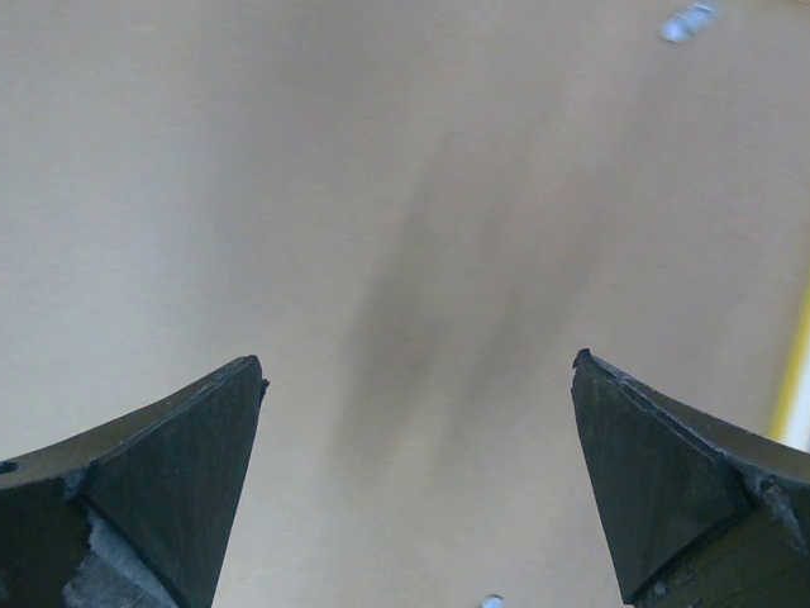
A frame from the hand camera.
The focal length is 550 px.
(1) Is the board at (268, 190) beyond where the jaws end up after a 2 inches advance along their pointing direction? (yes/no)
Solution: yes
(2) Figure out whether the board at (268, 190) lies left or right of the hand.
Solution: Left for the board at (268, 190).
